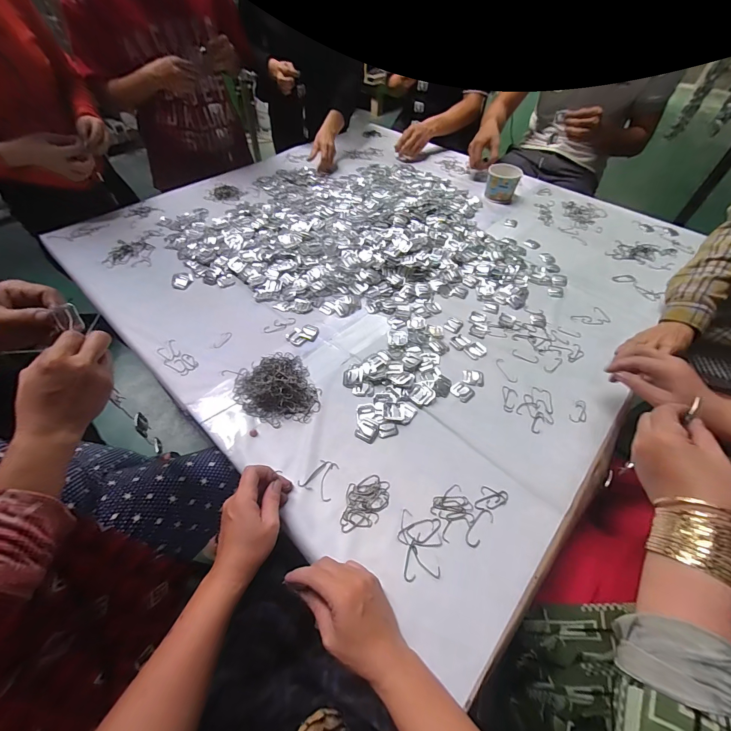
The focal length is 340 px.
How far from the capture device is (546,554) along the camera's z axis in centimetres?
41.0

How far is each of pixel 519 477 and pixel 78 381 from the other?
546mm

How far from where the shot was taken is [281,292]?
70.7 centimetres

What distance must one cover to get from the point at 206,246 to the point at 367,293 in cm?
42.2

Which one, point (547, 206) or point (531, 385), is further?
point (547, 206)

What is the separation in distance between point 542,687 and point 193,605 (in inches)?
17.14

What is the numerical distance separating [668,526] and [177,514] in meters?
0.608

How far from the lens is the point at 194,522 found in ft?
1.766

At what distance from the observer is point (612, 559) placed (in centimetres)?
46.1

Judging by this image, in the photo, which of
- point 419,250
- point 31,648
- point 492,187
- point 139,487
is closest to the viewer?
point 31,648

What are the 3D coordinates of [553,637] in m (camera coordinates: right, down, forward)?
(0.235, 0.340, 0.420)

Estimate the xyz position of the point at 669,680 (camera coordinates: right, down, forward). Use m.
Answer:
(0.225, 0.233, 0.248)

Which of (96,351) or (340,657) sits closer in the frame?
(340,657)

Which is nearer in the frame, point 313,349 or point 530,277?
point 313,349

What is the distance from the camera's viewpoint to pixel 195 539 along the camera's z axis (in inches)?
21.65

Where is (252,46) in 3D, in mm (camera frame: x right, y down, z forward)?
(-407, -1144, 1203)

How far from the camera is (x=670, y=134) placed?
142.6cm

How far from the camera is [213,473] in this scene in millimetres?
573

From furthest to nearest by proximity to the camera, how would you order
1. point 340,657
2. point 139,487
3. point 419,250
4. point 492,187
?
1. point 492,187
2. point 419,250
3. point 139,487
4. point 340,657

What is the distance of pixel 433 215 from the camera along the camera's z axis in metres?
0.873

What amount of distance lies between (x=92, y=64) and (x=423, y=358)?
1.341 metres

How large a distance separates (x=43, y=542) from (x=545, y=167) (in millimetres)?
1644

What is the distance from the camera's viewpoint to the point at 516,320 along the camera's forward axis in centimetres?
67.3
